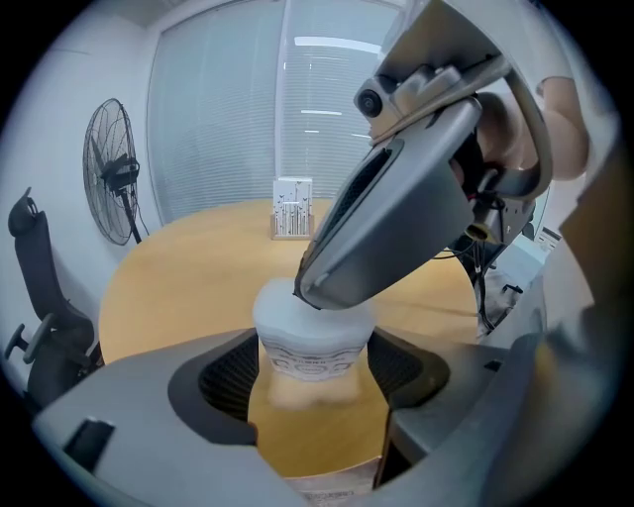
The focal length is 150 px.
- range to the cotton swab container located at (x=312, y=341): 7 cm
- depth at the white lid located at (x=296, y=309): 9 cm
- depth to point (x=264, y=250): 30 cm
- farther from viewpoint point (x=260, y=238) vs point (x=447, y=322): Point (x=260, y=238)
